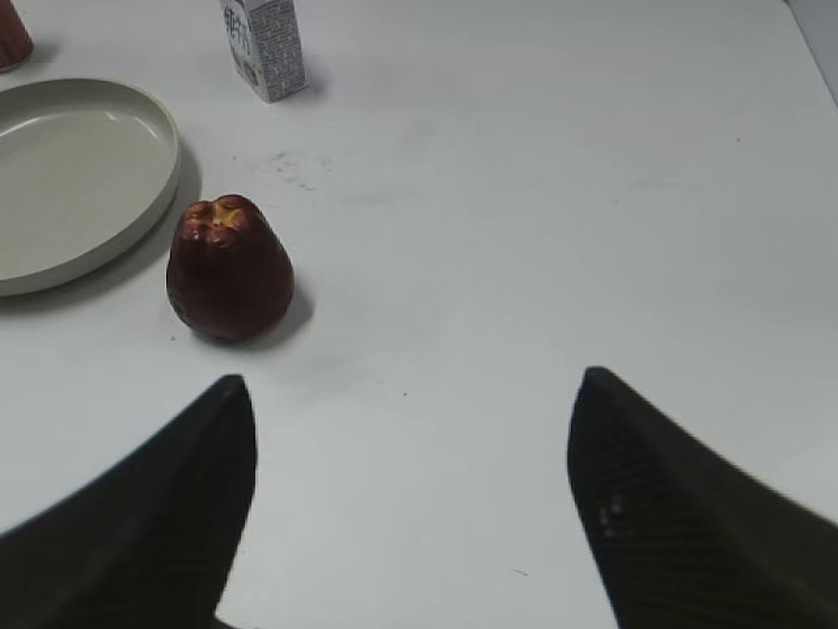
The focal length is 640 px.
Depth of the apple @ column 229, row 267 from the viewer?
34.5 centimeters
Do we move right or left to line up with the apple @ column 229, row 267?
left
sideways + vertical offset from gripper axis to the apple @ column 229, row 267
left by 9.6 centimeters, down by 5.8 centimeters
